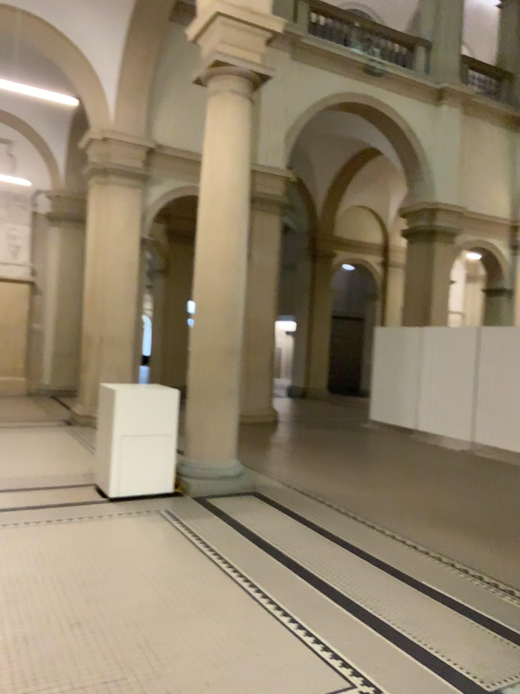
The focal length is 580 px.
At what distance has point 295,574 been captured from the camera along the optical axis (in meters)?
3.70

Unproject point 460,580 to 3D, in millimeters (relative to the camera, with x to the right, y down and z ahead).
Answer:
(1291, 1521, 3762)

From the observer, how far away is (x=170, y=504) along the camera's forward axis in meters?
4.99

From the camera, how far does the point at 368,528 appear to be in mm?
4660

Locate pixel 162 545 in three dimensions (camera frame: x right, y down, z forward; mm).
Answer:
(-694, 1406, 4090)

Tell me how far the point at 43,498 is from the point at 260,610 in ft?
7.96

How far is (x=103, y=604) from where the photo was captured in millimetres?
3174

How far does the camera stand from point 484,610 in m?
3.36

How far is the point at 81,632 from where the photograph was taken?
2.88 meters

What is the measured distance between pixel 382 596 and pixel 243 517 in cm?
156

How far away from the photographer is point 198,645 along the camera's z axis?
282 centimetres

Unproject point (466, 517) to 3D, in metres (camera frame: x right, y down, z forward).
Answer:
(1.75, 1.48, 4.98)

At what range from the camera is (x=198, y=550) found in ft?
13.2

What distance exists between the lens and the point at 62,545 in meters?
4.00
